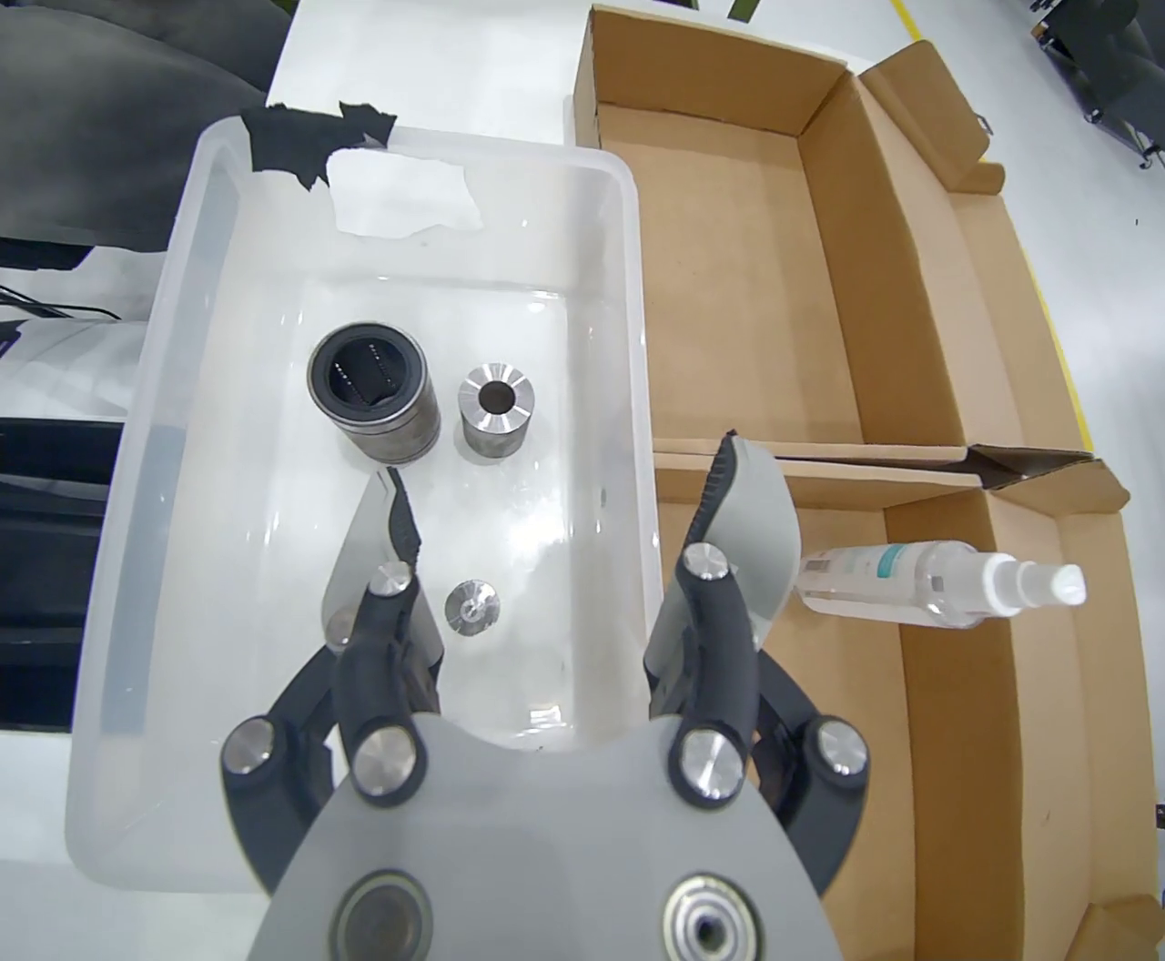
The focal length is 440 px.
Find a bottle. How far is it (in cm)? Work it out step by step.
Location: (928, 581)
Opposite edges: (941, 541), (941, 626)
Size in pixels = 626 − 541 = 85 px
Real size ≈ 3.8 cm
Distance from the camera = focal length × real size ÷ size in pixels = 440 × 3.8 ÷ 85 = 19.7 cm
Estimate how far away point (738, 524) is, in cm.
9.4
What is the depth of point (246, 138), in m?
0.186
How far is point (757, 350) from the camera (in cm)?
31.1
